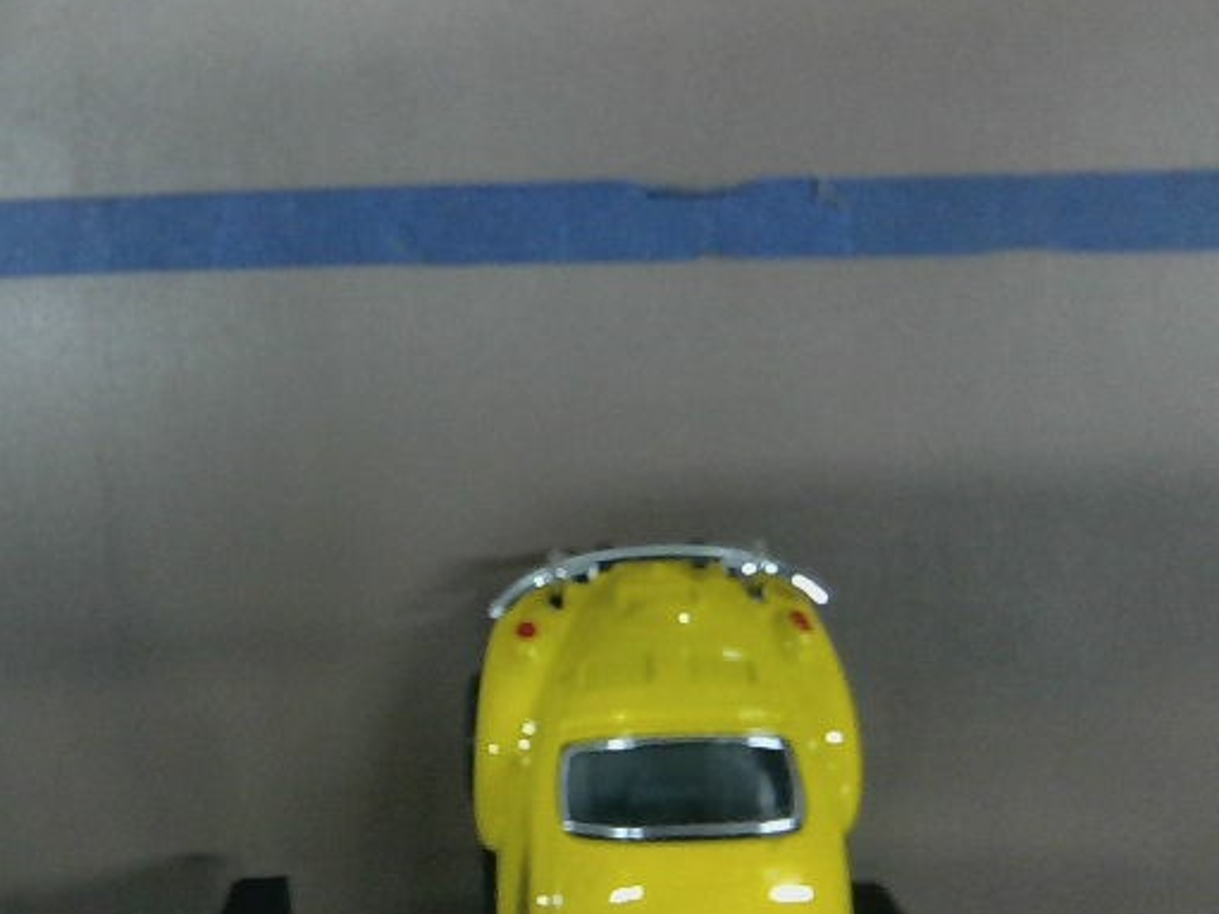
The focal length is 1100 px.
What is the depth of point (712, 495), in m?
0.149
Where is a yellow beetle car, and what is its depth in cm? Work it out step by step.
Pixel: (664, 740)
Edge pixels: (478, 822), (852, 822)
Span in the image = 852 - 478 = 374 px
True span ≈ 4.3 cm
Distance = focal length * true span / span in the image = 1100 * 4.3 / 374 = 12.6 cm
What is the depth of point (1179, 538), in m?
0.146
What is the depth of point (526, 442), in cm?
15.0
